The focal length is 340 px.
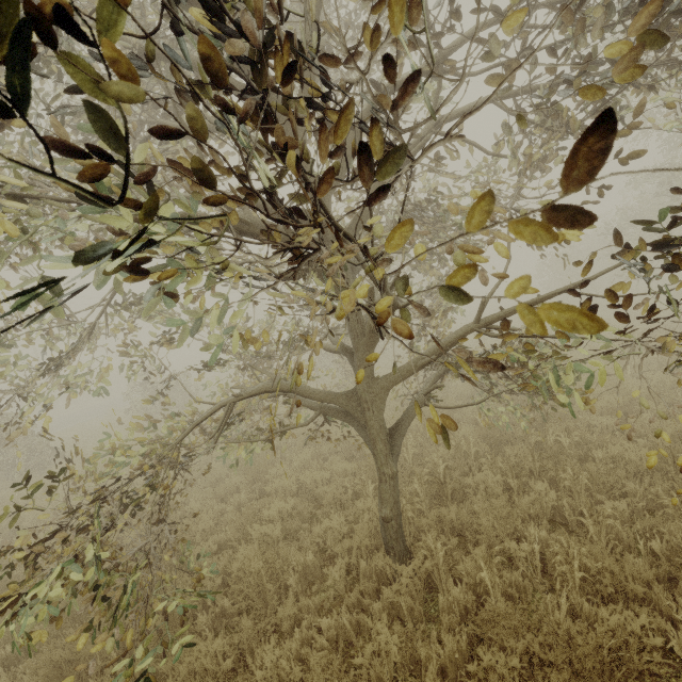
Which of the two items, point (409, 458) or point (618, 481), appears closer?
point (618, 481)

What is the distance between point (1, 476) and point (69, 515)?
45.2 feet

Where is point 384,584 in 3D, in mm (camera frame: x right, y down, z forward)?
(547, 3085, 4320)

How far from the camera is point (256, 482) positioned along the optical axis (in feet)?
25.0

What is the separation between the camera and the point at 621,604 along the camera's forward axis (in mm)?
3217

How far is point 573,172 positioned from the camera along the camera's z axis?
54 centimetres

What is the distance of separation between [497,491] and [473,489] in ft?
1.97

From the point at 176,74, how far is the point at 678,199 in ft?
58.0

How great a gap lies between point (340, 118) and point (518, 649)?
164 inches

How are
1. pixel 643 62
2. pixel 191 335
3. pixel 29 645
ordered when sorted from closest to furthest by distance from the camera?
pixel 191 335
pixel 29 645
pixel 643 62

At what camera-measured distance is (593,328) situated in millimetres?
608

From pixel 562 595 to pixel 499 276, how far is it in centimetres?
402

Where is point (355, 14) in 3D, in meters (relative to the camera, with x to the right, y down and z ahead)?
(0.22, -4.89, 5.11)

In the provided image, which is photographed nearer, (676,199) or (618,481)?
(618,481)

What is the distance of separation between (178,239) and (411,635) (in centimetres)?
418

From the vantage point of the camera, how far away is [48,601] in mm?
2789

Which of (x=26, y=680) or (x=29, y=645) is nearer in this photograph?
(x=29, y=645)

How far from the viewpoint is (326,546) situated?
205 inches

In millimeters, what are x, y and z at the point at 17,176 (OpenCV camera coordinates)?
(-2065, -1051, 2178)

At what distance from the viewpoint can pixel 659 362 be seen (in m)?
8.97

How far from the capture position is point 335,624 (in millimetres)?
3832

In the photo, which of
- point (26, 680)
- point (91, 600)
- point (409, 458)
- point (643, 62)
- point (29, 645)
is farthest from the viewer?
point (409, 458)

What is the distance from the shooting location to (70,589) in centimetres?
274
